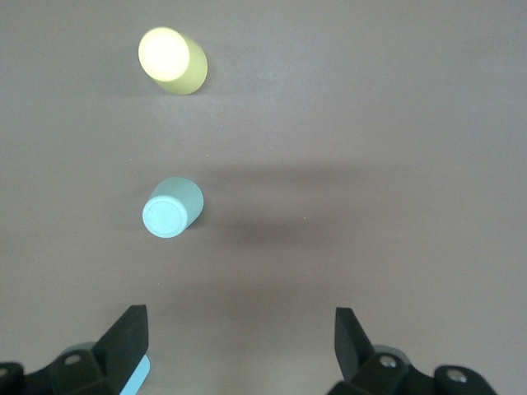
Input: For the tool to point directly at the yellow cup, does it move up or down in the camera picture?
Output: up
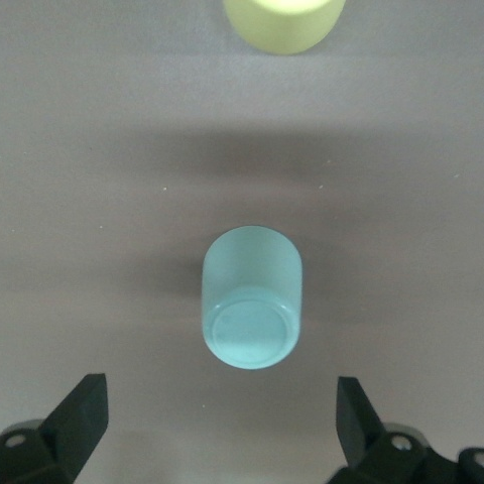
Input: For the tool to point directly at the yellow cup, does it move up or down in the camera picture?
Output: up
